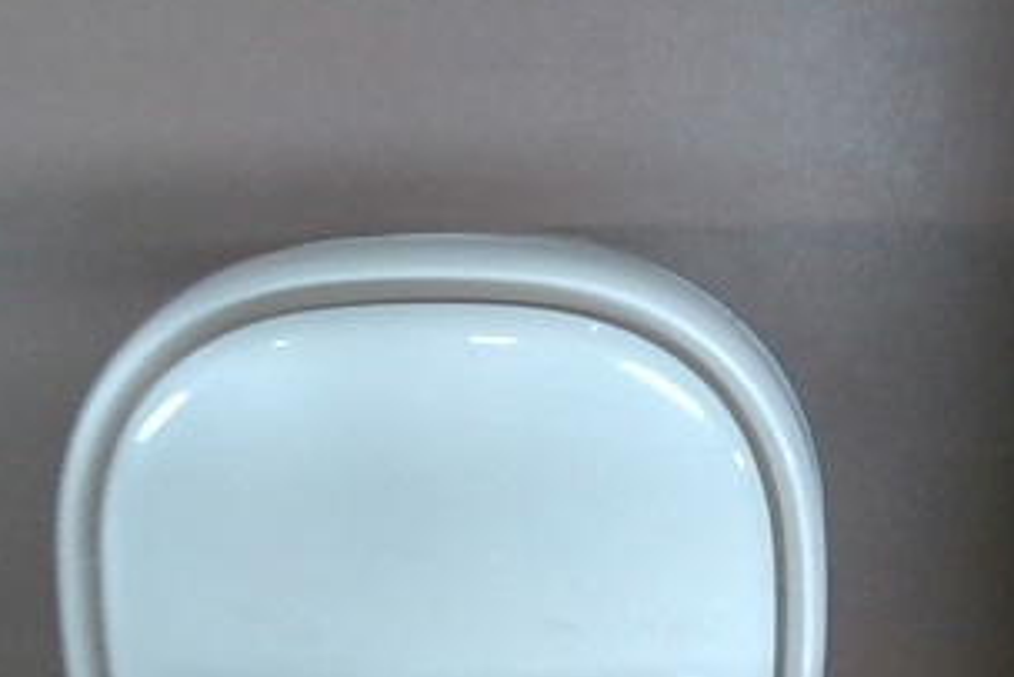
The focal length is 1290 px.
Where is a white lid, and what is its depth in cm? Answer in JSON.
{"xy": [441, 521], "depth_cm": 21.8}
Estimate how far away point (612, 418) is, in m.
0.216
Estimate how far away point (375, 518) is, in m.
0.218
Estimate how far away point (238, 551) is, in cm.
22.0
